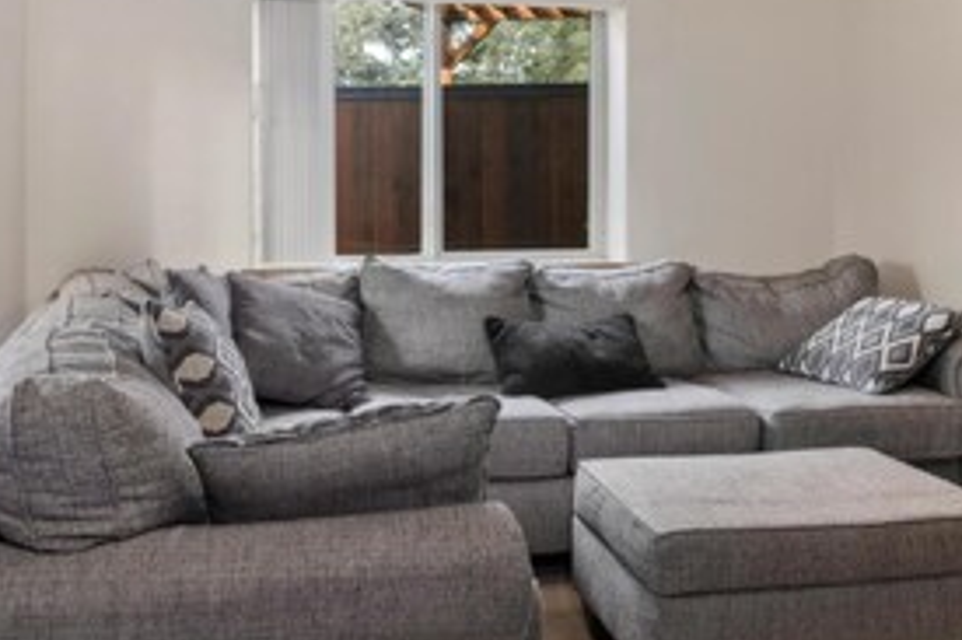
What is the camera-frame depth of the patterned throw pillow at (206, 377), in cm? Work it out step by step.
Edges: (171, 301), (218, 436)
Real span across the view ≈ 35.0 cm
Apparent span = √((218 − 171)² + (436 − 301)²) = 143 px
Focal length ≈ 1070 px
Depth = focal length × real span / apparent span = 1070 × 35.0 / 143 = 261.9 cm
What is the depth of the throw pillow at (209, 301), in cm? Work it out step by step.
Edges: (167, 271), (234, 326)
Real span across the view ≈ 29.5 cm
Apparent span = √((234 − 167)² + (326 − 271)²) = 87 px
Depth = focal length × real span / apparent span = 1070 × 29.5 / 87 = 362.8 cm
